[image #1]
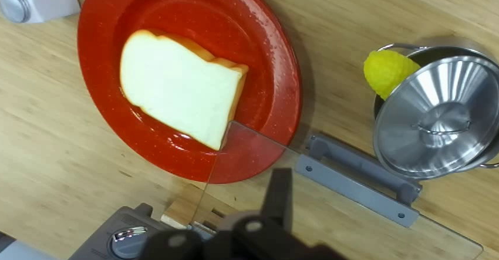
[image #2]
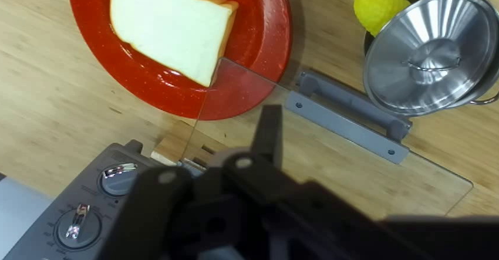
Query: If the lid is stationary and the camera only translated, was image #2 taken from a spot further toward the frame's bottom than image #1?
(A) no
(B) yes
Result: B
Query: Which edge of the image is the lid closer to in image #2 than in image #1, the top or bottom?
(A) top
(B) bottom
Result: A
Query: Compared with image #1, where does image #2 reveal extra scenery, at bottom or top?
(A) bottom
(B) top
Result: A
